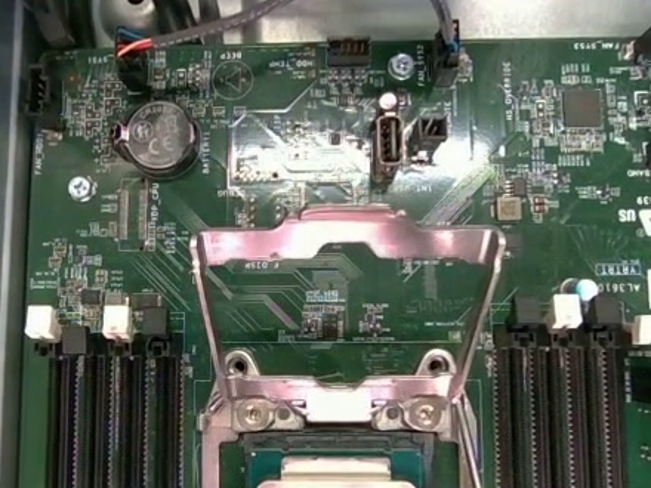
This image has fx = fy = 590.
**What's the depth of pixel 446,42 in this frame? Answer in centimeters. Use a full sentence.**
Measured from the camera, pixel 446,42 is 15.9 cm away.

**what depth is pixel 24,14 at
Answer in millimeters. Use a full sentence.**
Seen from the camera, pixel 24,14 lies at a depth of 172 mm.

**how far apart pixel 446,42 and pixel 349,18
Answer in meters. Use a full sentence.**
Pixel 446,42 and pixel 349,18 are 0.048 m apart.

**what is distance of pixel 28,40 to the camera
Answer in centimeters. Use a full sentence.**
The distance from the camera to pixel 28,40 is 17.3 cm.

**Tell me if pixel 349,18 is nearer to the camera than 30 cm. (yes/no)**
Yes.

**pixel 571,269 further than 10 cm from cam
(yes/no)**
Yes.

